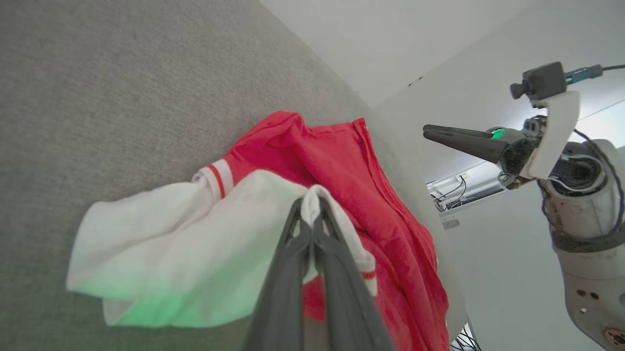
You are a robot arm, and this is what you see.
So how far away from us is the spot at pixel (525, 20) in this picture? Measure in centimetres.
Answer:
Around 60.1 centimetres.
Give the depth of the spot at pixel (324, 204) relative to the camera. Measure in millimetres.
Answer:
Around 91 millimetres.
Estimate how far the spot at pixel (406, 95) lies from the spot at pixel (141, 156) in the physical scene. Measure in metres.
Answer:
Around 0.807 metres.
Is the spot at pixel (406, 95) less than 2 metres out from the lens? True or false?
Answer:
True.
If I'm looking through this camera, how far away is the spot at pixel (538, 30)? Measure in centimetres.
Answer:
Around 62.6 centimetres.
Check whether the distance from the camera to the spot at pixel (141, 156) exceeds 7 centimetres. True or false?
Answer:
True.
